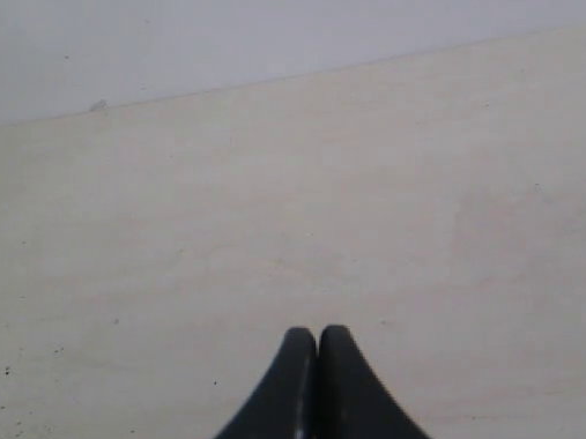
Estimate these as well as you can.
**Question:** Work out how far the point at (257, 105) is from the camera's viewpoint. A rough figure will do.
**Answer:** 24 inches

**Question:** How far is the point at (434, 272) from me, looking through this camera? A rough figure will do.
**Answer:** 14 inches

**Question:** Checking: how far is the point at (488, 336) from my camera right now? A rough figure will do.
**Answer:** 13 inches

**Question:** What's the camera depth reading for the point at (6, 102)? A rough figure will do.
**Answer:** 27 inches

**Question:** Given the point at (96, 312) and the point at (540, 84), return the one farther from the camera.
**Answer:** The point at (540, 84)

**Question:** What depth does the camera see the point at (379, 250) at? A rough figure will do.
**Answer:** 16 inches

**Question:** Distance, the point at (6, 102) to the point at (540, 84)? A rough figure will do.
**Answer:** 23 inches

